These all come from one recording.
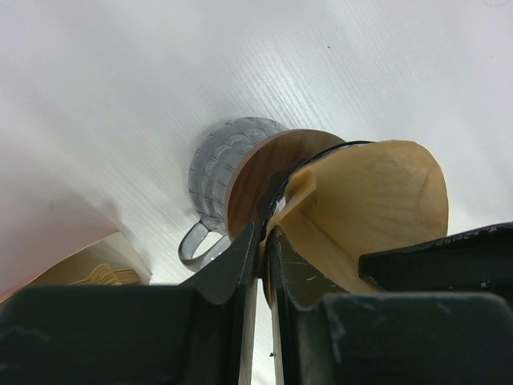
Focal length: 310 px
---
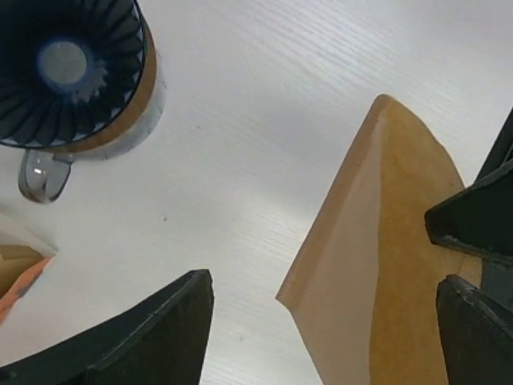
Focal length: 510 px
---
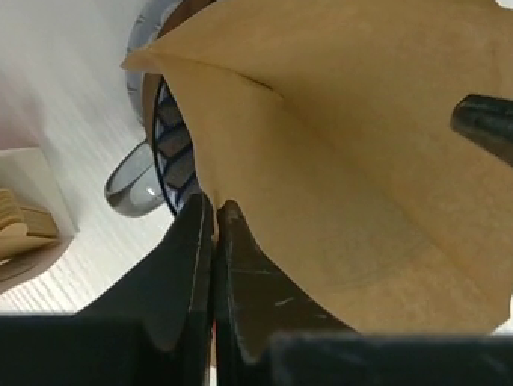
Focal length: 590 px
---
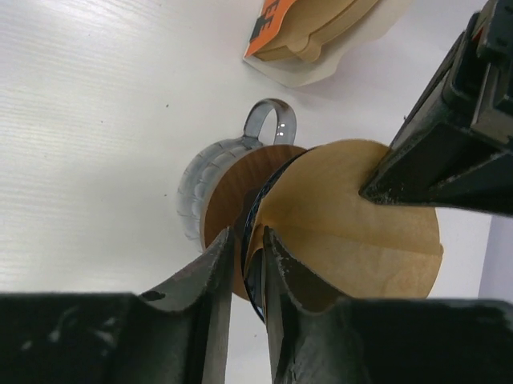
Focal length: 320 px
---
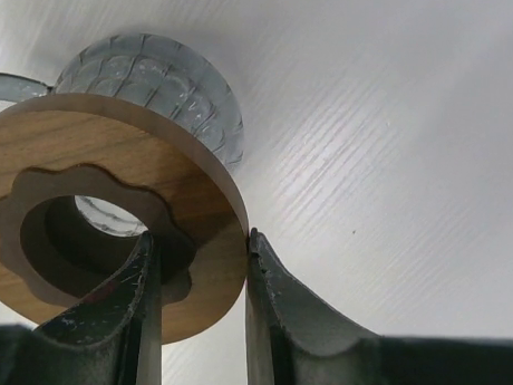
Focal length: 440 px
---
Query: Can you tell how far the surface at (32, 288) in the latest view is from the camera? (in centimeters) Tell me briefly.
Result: Approximately 14.6 centimeters.
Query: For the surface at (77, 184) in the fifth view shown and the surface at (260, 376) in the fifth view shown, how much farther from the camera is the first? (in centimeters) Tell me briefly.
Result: 2.9 centimeters behind.
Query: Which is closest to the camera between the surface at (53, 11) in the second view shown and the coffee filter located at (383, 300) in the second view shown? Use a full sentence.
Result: The coffee filter located at (383, 300) in the second view shown is closer.
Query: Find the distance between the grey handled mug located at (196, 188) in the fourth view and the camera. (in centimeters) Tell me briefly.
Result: It's 26.9 centimeters away.
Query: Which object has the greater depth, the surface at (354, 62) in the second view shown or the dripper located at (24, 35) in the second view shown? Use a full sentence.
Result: My answer is the surface at (354, 62) in the second view shown.
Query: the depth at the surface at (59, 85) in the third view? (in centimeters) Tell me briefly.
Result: Estimated at 29.3 centimeters.
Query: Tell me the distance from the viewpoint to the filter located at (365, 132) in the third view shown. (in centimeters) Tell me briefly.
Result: Roughly 18.3 centimeters from the viewpoint.
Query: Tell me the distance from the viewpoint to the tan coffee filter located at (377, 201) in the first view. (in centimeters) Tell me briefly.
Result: Roughly 16.3 centimeters.
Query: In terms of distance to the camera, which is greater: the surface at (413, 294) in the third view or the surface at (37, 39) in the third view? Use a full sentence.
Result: The surface at (37, 39) in the third view is the more distant one.
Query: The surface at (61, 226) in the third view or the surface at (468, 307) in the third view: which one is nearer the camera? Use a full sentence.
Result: The surface at (468, 307) in the third view is closer to the camera.
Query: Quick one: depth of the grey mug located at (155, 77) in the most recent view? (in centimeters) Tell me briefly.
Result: About 20.8 centimeters.
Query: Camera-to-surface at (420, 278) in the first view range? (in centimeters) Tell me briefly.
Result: Close to 15.0 centimeters.
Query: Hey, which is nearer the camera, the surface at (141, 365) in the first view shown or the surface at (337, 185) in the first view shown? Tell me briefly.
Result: It's the surface at (141, 365) in the first view shown.
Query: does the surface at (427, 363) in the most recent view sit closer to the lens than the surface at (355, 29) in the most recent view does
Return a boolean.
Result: true
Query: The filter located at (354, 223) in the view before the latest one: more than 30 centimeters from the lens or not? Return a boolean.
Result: false
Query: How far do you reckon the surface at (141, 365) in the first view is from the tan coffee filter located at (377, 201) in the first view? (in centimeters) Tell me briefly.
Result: 15.2 centimeters or so.
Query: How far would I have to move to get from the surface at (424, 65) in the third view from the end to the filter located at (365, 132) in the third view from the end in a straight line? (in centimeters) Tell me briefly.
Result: About 2.7 centimeters apart.
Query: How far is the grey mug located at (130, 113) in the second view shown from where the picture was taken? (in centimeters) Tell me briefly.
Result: 28.1 centimeters, roughly.
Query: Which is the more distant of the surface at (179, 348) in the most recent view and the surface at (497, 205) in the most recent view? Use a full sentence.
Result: The surface at (179, 348) in the most recent view is the farther one.
